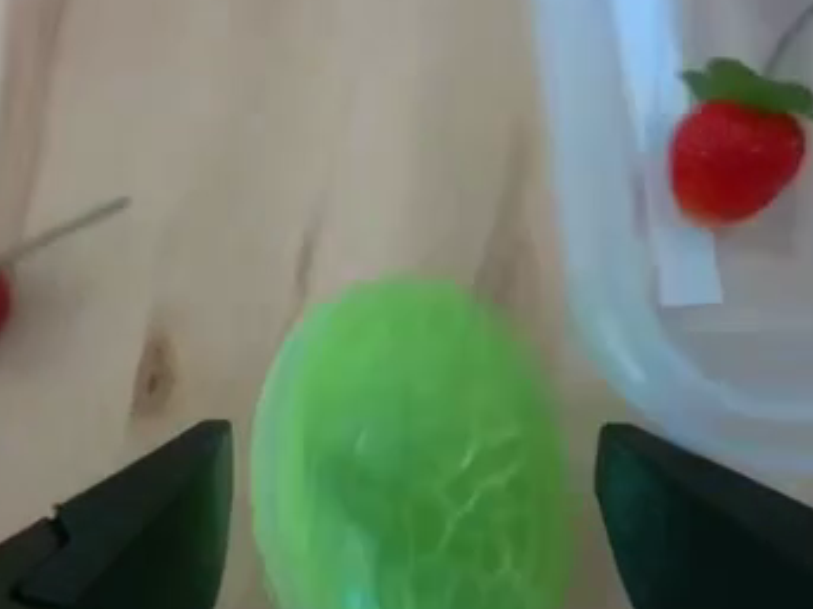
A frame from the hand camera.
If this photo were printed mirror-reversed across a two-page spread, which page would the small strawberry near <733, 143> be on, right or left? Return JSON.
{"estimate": "left"}
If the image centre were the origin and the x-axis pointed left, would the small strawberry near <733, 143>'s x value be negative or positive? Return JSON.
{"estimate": "negative"}
